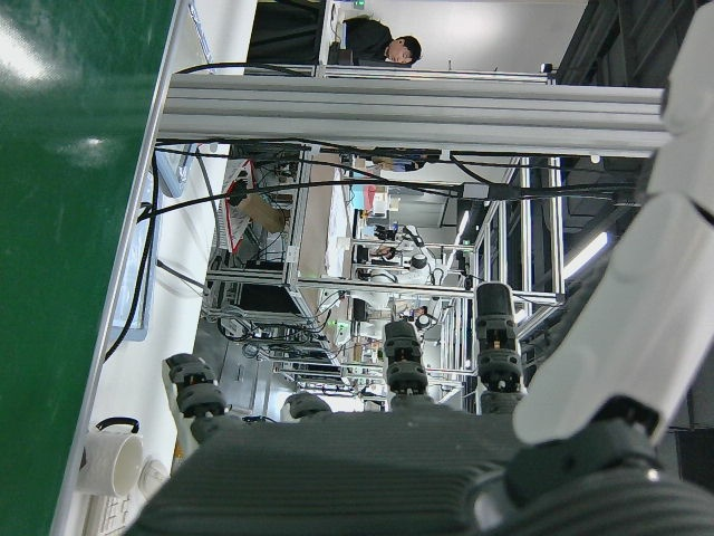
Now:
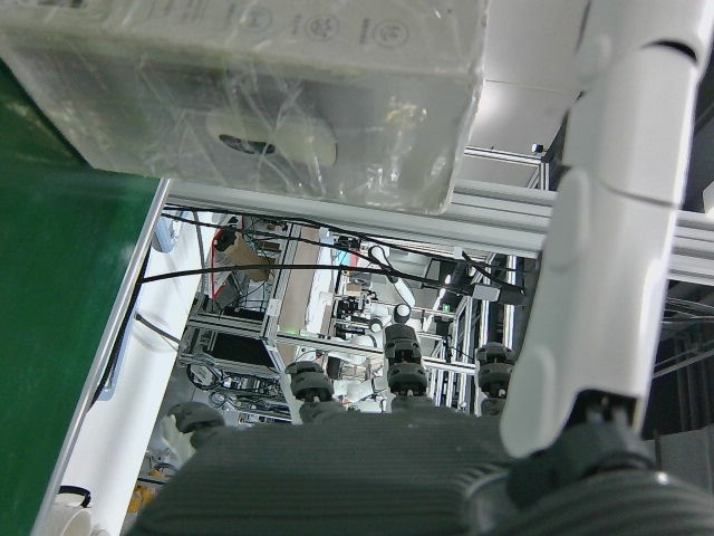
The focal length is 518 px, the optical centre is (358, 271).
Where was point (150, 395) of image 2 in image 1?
[181, 338]
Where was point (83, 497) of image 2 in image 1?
[131, 426]
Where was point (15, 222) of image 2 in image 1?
[24, 127]
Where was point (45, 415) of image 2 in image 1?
[77, 304]
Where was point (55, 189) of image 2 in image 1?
[54, 100]
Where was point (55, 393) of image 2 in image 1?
[83, 285]
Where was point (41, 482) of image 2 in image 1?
[83, 362]
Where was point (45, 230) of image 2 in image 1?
[51, 137]
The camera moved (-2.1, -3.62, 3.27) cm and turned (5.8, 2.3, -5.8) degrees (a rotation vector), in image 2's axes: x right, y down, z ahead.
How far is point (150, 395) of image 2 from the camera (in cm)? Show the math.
In image 1: (181, 338)
Lens distortion: small
Without the rotation = (181, 338) rotated by (-5.8, -2.3, 5.8) degrees = (145, 373)
Parallax in y = 373 - 395 = -22 px
Pixels from centre = 373 - 271 = 102 px
Depth = (focal length * move down - pixels from centre * move ahead) / parallax = (518 * (-3.62) - 102 * 3.27) / (-22) = (-1875.16 - 333.54) / (-22) = -2208.7 / (-22) = 100.4 cm
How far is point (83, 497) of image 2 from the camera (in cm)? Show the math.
In image 1: (131, 426)
Lens distortion: small
Without the rotation = (131, 426) rotated by (-5.8, -2.3, 5.8) degrees = (79, 462)
Parallax in y = 462 - 497 = -35 px
Pixels from centre = 462 - 271 = 191 px
Depth = (focal length * move down - pixels from centre * move ahead) / parallax = (518 * (-3.62) - 191 * 3.27) / (-35) = (-1875.16 - 624.57) / (-35) = -2499.73 / (-35) = 71.4 cm
